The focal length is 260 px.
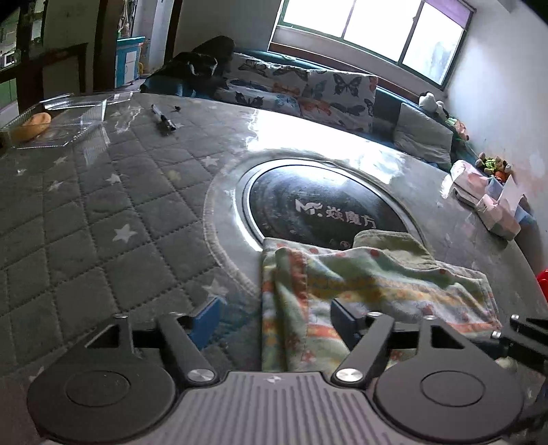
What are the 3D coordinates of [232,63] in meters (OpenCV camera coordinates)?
(-0.313, -1.267, 1.475)

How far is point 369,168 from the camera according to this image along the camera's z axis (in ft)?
1.459

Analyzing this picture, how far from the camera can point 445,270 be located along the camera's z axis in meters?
0.252

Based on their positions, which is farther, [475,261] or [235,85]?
[235,85]

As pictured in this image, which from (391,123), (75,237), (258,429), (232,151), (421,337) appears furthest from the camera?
(391,123)

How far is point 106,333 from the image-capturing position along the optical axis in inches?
3.01

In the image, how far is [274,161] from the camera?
36.7 centimetres

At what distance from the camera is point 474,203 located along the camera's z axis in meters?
0.496

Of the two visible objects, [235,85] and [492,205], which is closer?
[492,205]

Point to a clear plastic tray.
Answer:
(55,123)

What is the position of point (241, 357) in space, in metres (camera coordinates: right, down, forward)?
(-0.024, 0.081, 0.164)

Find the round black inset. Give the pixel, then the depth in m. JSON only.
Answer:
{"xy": [329, 209], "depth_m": 0.319}

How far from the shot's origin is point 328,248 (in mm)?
258

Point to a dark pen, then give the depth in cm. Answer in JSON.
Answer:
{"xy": [163, 120], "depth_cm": 37.3}

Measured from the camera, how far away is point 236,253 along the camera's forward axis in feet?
0.753

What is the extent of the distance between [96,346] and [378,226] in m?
0.329

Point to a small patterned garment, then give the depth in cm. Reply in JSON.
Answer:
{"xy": [360, 284], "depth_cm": 21.0}

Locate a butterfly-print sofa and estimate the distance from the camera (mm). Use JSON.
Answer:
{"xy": [308, 89], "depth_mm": 1587}

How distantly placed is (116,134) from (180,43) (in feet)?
6.181

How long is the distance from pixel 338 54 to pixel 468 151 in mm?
1567

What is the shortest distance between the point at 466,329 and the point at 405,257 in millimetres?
115

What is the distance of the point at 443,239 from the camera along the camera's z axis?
342 millimetres
